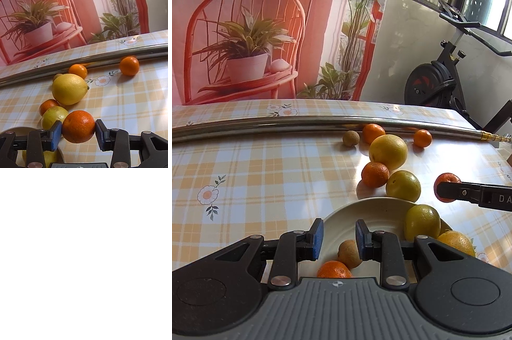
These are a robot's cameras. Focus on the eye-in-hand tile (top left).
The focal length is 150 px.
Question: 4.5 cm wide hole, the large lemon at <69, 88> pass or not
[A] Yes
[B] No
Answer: [B]

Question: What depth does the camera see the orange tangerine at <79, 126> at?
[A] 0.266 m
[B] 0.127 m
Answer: [B]

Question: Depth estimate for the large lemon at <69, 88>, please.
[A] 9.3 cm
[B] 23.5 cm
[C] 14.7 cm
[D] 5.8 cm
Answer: [B]

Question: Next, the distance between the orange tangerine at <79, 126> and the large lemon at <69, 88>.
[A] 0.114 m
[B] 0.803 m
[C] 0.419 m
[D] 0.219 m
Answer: [A]

